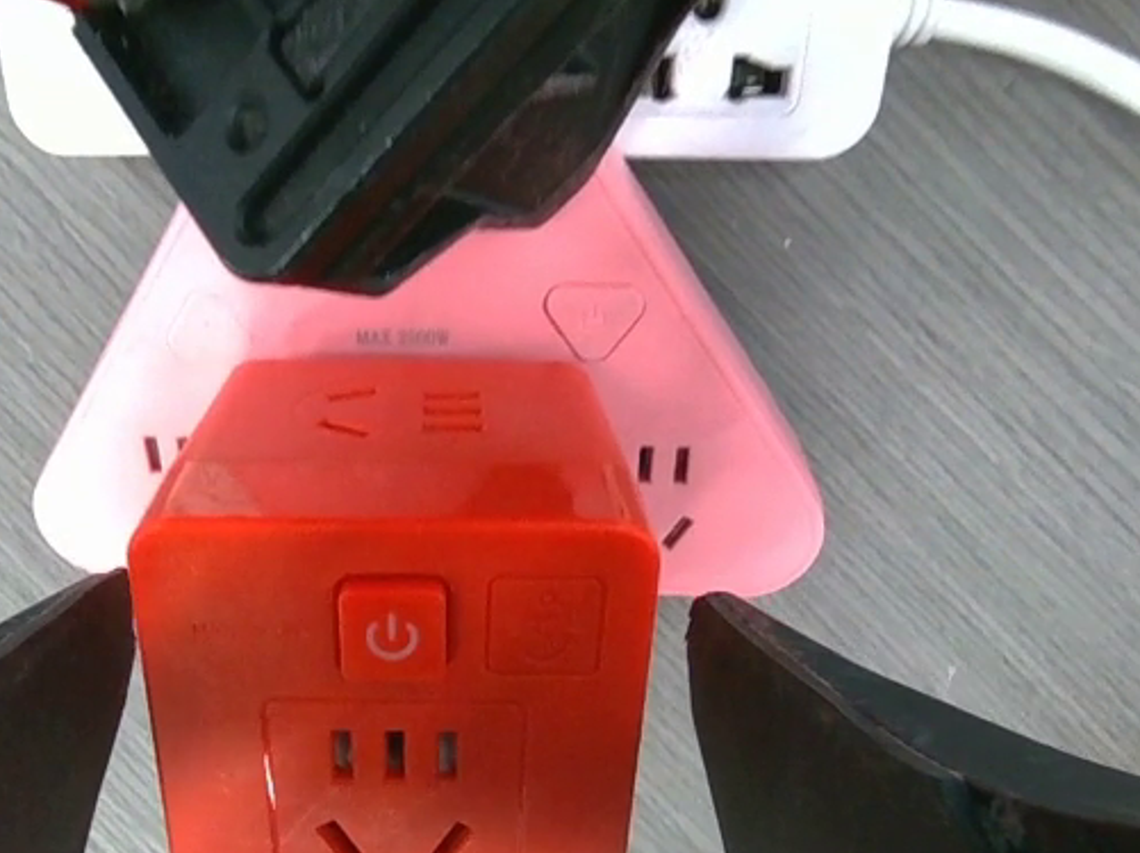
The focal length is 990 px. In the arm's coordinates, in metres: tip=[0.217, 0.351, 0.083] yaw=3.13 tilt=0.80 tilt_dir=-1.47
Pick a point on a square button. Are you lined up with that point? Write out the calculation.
Square button: at (390, 617)
Spot straight below the gripper: (406, 605)
Error right in the picture ≈ 0.003 m
Error up in the picture ≈ 0.005 m
Picture right, in the arm's axes = (cos(yaw), sin(yaw)) = (cos(3.13), sin(3.13)) = (-1.000, 0.012)
Picture up, in the arm's axes = (-sin(yaw), cos(yaw)) = (-0.012, -1.000)
Move = error right × picture right + error up × picture up = 0.003 × (-1.000, 0.012) + 0.005 × (-0.012, -1.000) = (-0.003, -0.005) m
Goal = tip + move = (0.217, 0.351) + (-0.003, -0.005) = (0.214, 0.346) m
Length of the move = √((-0.003)² + (-0.005)²) = 0.006 m
Lined up (within 0.02 m)? 0.006 < 0.02, so yes
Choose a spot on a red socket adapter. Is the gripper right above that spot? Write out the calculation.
Red socket adapter: at (397, 558)
Spot straight below the gripper: (406, 605)
Error right in the picture ≈ 0.004 m
Error up in the picture ≈ 0.013 m
Picture right, in the arm's axes = (cos(yaw), sin(yaw)) = (cos(3.13), sin(3.13)) = (-1.000, 0.012)
Picture up, in the arm's axes = (-sin(yaw), cos(yaw)) = (-0.012, -1.000)
Move = error right × picture right + error up × picture up = 0.004 × (-1.000, 0.012) + 0.013 × (-0.012, -1.000) = (-0.004, -0.013) m
Goal = tip + move = (0.217, 0.351) + (-0.004, -0.013) = (0.213, 0.338) m
Length of the move = √((-0.004)² + (-0.013)²) = 0.014 m
Lined up (within 0.02 m)? 0.014 < 0.02, so yes
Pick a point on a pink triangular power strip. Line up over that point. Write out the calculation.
Pink triangular power strip: at (579, 287)
Spot straight below the gripper: (406, 605)
Error right in the picture ≈ 0.026 m
Error up in the picture ≈ 0.050 m
Picture right, in the arm's axes = (cos(yaw), sin(yaw)) = (cos(3.13), sin(3.13)) = (-1.000, 0.012)
Picture up, in the arm's axes = (-sin(yaw), cos(yaw)) = (-0.012, -1.000)
Move = error right × picture right + error up × picture up = 0.026 × (-1.000, 0.012) + 0.050 × (-0.012, -1.000) = (-0.027, -0.050) m
Goal = tip + move = (0.217, 0.351) + (-0.027, -0.050) = (0.190, 0.301) m
Length of the move = √((-0.027)² + (-0.050)²) = 0.057 m
Lined up to begin with (within 0.02 m)? 0.057 ≥ 0.02, so no
